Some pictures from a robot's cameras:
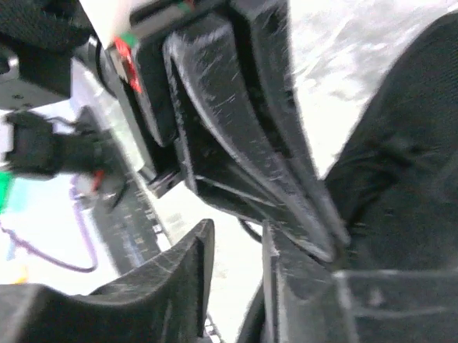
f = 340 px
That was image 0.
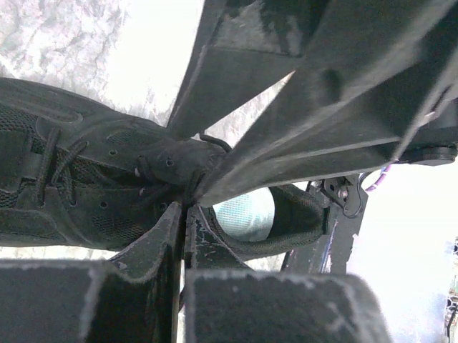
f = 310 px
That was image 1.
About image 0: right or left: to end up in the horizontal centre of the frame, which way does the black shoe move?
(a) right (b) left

(b)

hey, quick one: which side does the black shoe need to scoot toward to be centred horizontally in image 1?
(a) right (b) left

(a)

